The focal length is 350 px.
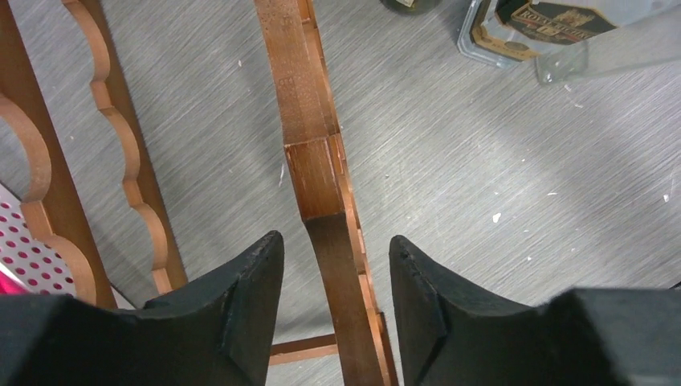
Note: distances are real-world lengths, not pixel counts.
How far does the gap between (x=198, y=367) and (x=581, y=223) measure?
1.429ft

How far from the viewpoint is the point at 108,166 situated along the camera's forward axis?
14.95 inches

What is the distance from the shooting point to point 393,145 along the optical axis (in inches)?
14.59

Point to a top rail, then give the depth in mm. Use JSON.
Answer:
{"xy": [316, 173], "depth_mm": 115}

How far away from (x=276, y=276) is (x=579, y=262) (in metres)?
0.397

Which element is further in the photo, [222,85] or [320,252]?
[222,85]

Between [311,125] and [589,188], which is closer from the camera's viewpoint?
[311,125]

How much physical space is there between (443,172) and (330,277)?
271 millimetres

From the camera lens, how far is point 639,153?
0.367m

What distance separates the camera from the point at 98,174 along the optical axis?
1.251 feet

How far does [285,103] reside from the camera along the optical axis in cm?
12.0

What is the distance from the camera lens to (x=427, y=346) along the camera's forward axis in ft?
0.261

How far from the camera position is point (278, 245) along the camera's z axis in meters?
0.133

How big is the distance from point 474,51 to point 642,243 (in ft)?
0.952

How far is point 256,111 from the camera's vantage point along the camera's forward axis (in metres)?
0.366

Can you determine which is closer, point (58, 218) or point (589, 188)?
point (58, 218)

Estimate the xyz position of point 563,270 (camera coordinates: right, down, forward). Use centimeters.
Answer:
(25.5, 8.6, 39.3)

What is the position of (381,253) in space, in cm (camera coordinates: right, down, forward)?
(4.7, 6.6, 39.3)
